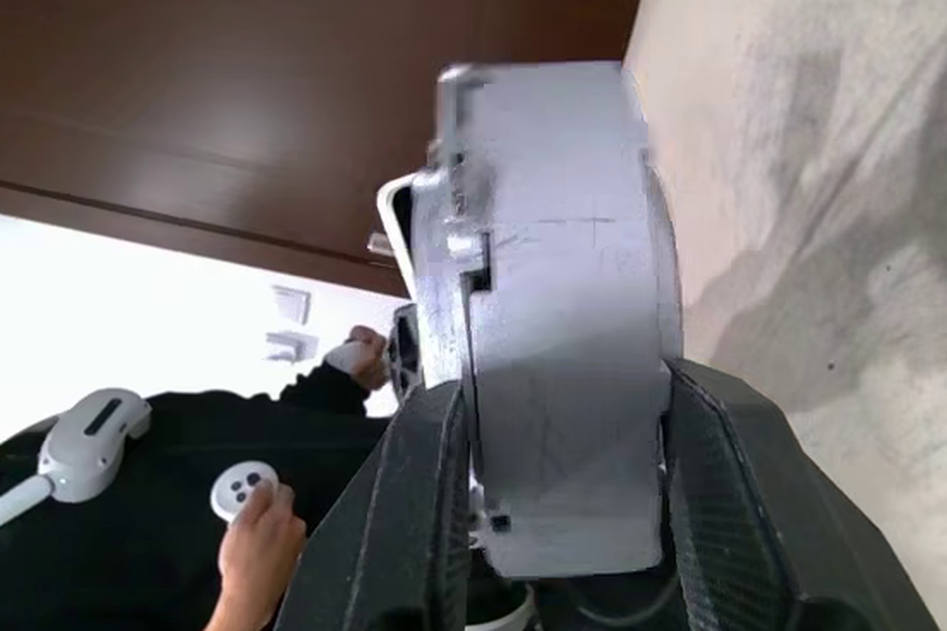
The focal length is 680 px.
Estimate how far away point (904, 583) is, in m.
0.06
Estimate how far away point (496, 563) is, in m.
0.10
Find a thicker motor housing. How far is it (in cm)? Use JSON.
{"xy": [572, 314], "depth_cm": 9.2}
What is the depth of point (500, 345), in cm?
9.2
